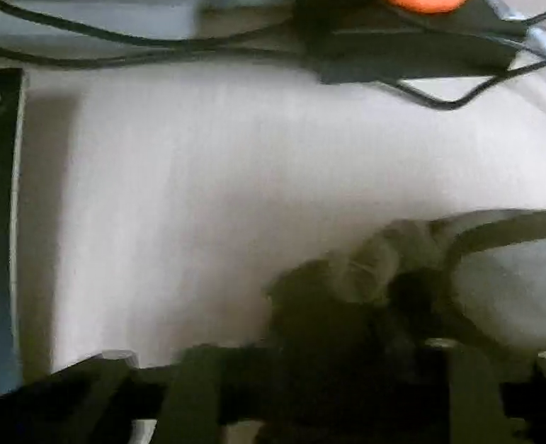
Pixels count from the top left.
> Estimate the camera's range to point (x=284, y=148).
21 centimetres
> how much further back is point (x=410, y=125) compared to point (x=36, y=168)
3 centimetres
> What is the direct line distance between point (x=410, y=125) and point (x=284, y=148)?
6 centimetres
> Length of the straight line joining point (x=518, y=337) and point (x=248, y=262)?
10 centimetres
